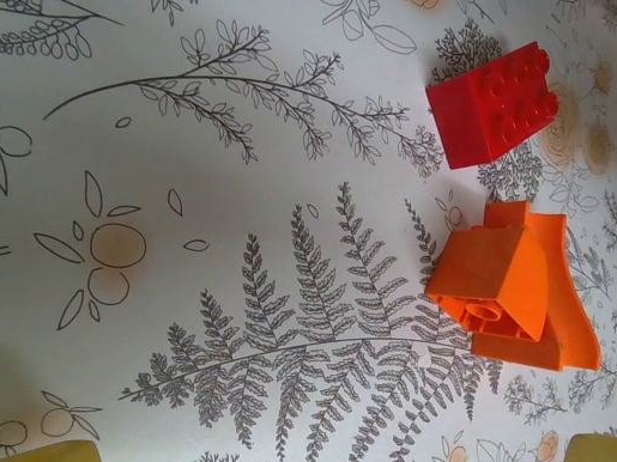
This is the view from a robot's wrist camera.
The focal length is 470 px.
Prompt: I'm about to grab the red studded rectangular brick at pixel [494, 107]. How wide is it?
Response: 0.030 m wide.

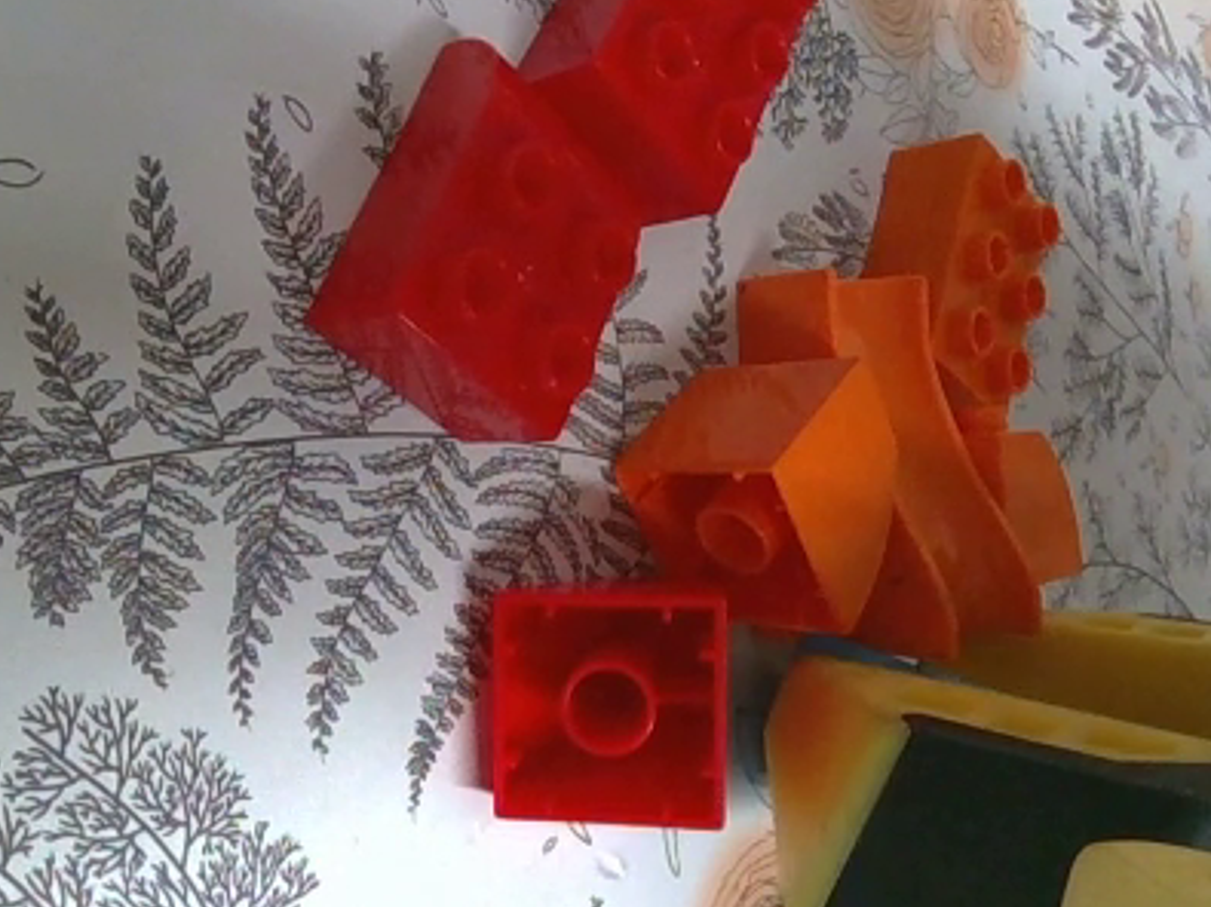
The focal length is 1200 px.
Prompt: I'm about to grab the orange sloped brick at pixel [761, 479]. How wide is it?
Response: 0.041 m wide.

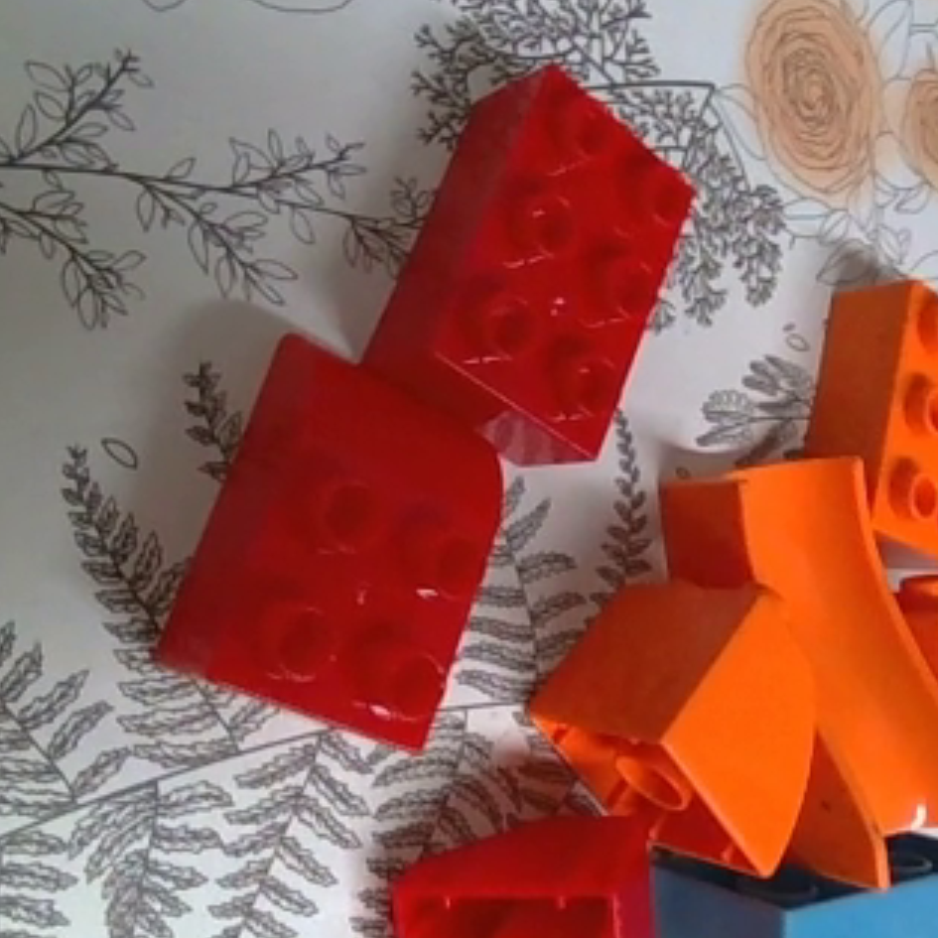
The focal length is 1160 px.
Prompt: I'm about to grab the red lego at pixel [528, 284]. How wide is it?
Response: 0.034 m wide.

